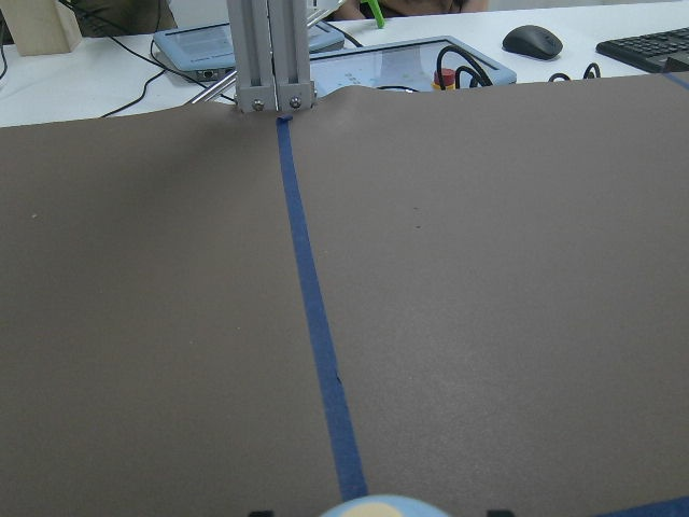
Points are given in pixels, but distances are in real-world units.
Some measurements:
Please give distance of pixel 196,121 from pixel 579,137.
32.2 cm
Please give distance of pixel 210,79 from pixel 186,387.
68.2 cm
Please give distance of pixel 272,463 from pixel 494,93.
40.3 cm
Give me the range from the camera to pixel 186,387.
22.3 cm
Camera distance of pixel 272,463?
19.5 cm
